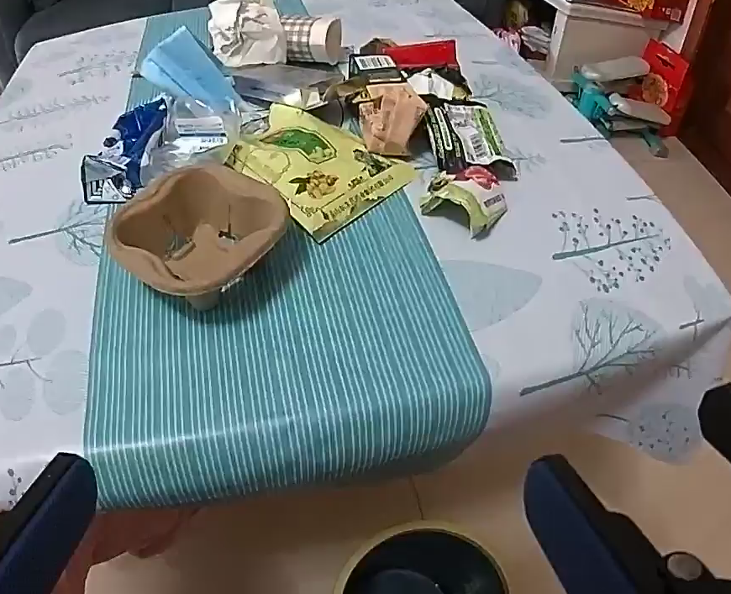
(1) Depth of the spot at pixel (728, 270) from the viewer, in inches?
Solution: 53.8
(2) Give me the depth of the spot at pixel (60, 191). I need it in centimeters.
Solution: 35.7
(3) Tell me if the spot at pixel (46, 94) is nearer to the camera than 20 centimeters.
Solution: No.
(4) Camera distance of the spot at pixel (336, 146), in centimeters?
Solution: 38.4
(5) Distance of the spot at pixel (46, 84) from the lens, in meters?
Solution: 0.482
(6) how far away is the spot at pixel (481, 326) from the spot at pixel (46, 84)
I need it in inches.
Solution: 21.4
